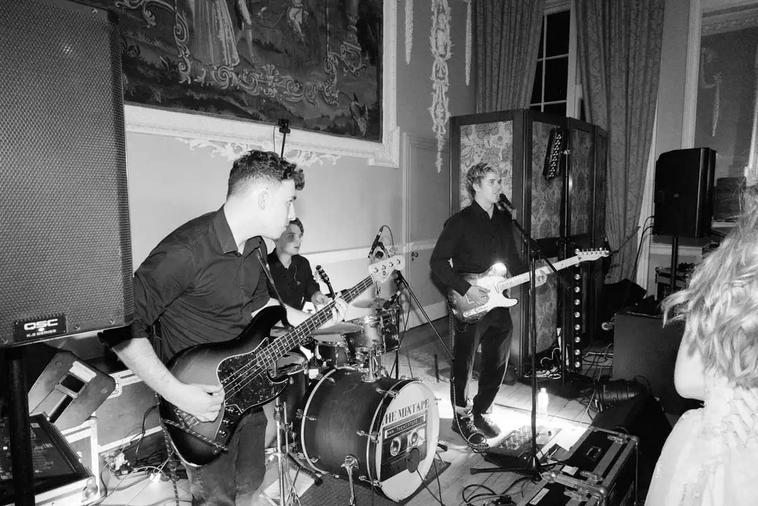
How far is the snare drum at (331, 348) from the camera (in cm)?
296.7
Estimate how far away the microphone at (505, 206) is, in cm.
284.4
